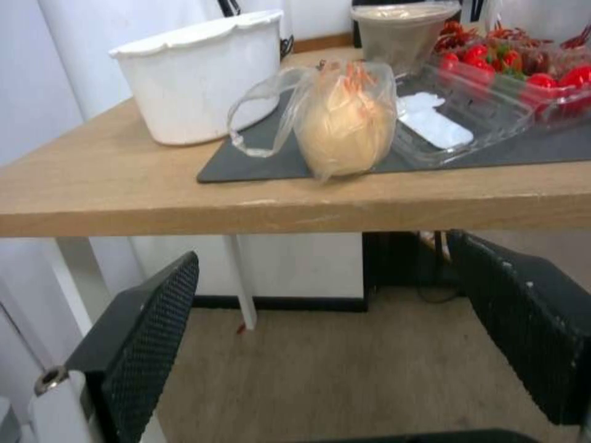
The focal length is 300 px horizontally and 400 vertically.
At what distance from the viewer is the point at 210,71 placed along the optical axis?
33.0 cm

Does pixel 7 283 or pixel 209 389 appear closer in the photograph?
pixel 7 283

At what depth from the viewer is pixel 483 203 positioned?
8.09 inches

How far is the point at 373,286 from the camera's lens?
1151 millimetres

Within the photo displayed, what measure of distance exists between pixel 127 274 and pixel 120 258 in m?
0.06

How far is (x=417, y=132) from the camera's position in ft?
0.94

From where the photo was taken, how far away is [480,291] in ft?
0.31

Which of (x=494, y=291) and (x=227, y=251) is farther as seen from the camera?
(x=227, y=251)

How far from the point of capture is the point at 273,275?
1112mm

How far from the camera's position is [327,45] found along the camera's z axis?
755 millimetres

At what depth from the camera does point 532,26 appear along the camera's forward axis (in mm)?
422

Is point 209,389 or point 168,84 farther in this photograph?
point 209,389

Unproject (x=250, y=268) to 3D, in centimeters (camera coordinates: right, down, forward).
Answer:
(-16.4, 12.4, 111.8)

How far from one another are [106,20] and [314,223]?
3.252ft

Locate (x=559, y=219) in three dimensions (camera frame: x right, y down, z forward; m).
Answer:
(0.179, -0.003, 0.198)

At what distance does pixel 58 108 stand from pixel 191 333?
0.72 meters

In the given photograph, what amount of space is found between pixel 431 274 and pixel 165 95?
1052 mm

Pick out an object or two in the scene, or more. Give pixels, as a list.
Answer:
- clear bag (345, 122)
